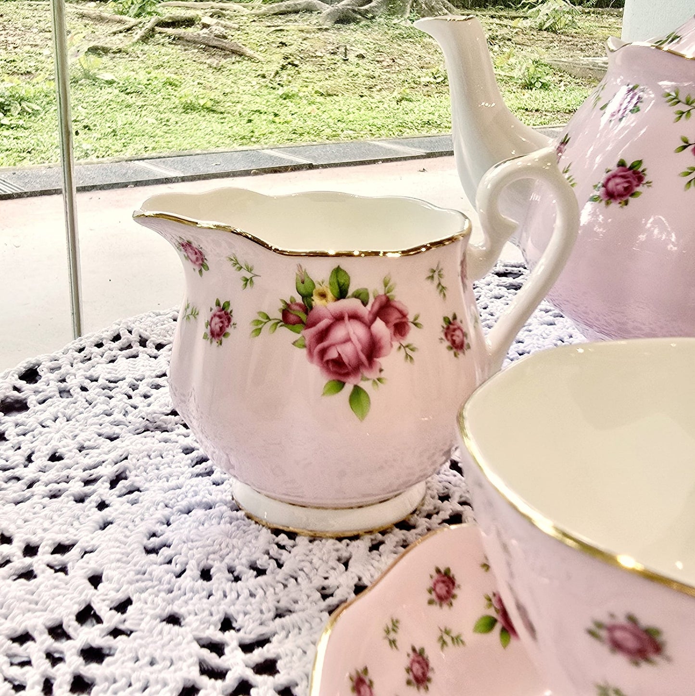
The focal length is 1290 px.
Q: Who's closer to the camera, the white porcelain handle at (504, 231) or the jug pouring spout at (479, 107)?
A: the white porcelain handle
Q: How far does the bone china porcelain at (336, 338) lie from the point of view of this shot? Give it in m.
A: approximately 0.355 m
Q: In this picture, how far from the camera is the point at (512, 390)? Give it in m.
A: approximately 0.294 m
